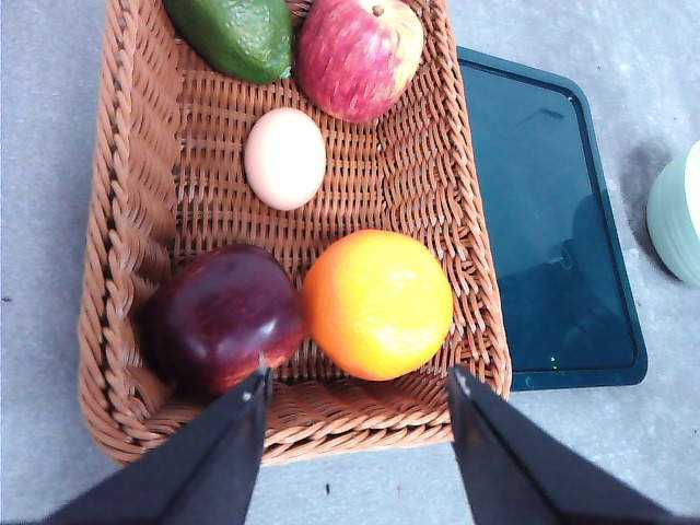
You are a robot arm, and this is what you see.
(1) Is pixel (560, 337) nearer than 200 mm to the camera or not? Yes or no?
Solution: No
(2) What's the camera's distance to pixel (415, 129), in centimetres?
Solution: 32.1 cm
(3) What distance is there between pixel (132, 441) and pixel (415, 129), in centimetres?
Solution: 23.7 cm
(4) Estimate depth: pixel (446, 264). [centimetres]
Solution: 28.8 cm
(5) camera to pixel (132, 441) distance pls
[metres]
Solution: 0.180 m
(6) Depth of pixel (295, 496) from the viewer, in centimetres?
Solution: 26.0 cm
